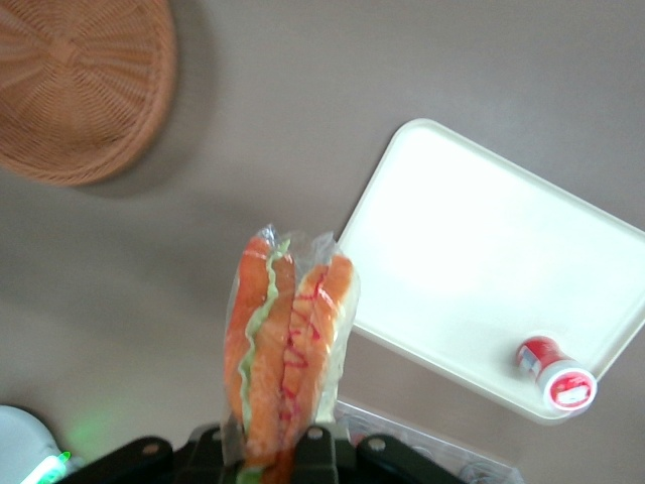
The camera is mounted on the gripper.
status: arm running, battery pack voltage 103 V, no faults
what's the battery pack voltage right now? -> the battery pack voltage is 103 V.
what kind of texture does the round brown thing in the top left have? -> woven
I want to know how far point (x=590, y=260) is from the camera. -> About 461 millimeters
Are the camera and the sandwich near (x=286, y=354) less than 200 millimeters apart? -> Yes
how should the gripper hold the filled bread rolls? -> gently, without squashing them
Find the depth of point (x=524, y=233). -> About 461 millimeters
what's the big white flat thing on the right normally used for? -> it's normally used for carrying or holding things like food and dishes.
